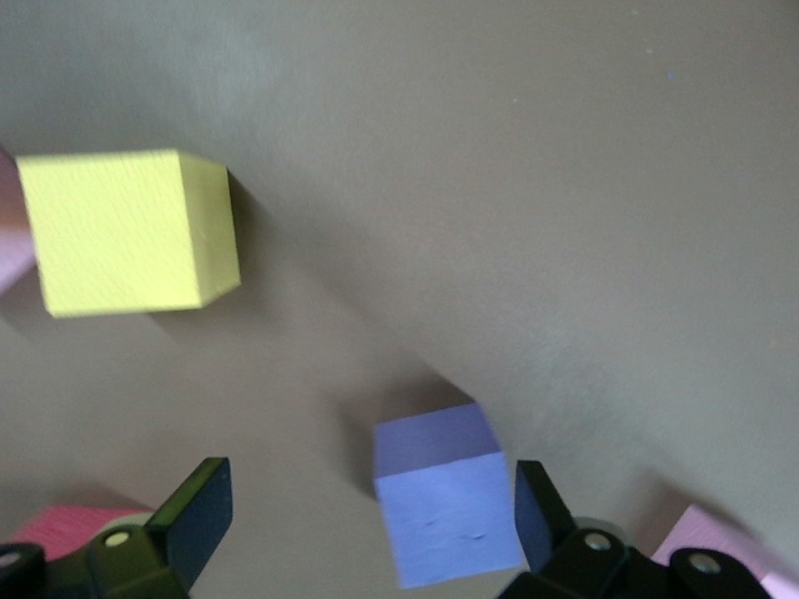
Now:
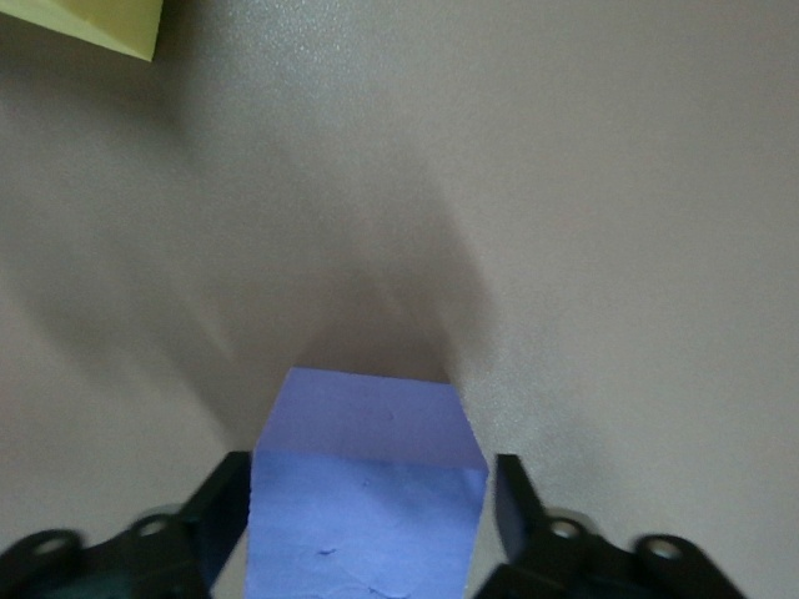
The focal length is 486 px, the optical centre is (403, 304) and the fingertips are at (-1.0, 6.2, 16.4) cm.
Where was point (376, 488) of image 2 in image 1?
[446, 479]
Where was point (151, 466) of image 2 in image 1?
[315, 514]
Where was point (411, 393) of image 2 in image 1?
[452, 417]
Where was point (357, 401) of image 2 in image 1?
[421, 433]
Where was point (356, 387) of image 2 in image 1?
[418, 424]
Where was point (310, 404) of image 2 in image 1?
[395, 445]
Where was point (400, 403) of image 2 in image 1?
[446, 426]
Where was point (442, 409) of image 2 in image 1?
[472, 421]
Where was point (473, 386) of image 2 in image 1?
[490, 398]
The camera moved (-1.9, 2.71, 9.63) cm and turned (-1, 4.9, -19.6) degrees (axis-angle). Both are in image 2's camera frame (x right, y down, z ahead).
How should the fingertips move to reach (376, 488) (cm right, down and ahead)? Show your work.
Same point in image 1: (446, 479)
Lens distortion: small
With the camera's turn undone = (446, 479) rotated by (1, -4.9, 19.6) degrees = (346, 467)
Parallax in x = 346 - 376 = -30 px
Pixels from centre = 346 - 403 = -57 px
Depth = (focal length * move right - pixels from centre * move ahead) / parallax = (486 * (-1.9) - (-57) * 9.63) / (-30) = (-923.4 - (-548.91)) / (-30) = -374.49 / (-30) = 12.5 cm
Right of the camera = (x - centre x) * depth / focal length = (376 - 403) * 12.5 / 486 = -0.7 cm
Down from the camera = (y - centre y) * depth / focal length = (488 - 304) * 12.5 / 486 = 4.7 cm
From the fingertips = (right, down, depth) - fingertips = (-0.7, 4.7, 12.5) - (-1.0, 6.2, 16.4) = (0.3, -1.5, -3.9) cm
Between the fingers? no
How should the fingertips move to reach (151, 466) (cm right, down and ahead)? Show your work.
Same point in image 1: (315, 514)
Lens distortion: small
With the camera's turn undone = (315, 514) rotated by (1, -4.9, 19.6) degrees = (207, 460)
Parallax in x = 207 - 151 = 56 px
Pixels from centre = 207 - 403 = -196 px
Depth = (focal length * move right - pixels from centre * move ahead) / parallax = (486 * (-1.9) - (-196) * 9.63) / 56 = (-923.4 - (-1887.48)) / 56 = 964.08 / 56 = 17.2 cm
Right of the camera = (x - centre x) * depth / focal length = (151 - 403) * 17.2 / 486 = -8.9 cm
Down from the camera = (y - centre y) * depth / focal length = (466 - 304) * 17.2 / 486 = 5.7 cm
From the fingertips = (right, down, depth) - fingertips = (-8.9, 5.7, 17.2) - (-1.0, 6.2, 16.4) = (-7.9, -0.5, 0.8) cm
Between the fingers? no
